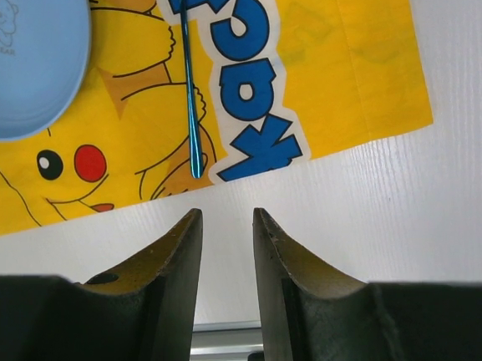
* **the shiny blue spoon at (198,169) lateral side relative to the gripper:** left
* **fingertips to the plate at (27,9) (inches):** 9.8
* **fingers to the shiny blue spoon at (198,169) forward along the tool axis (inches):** 4.0
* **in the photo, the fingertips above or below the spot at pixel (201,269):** above
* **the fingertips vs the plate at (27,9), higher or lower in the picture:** lower
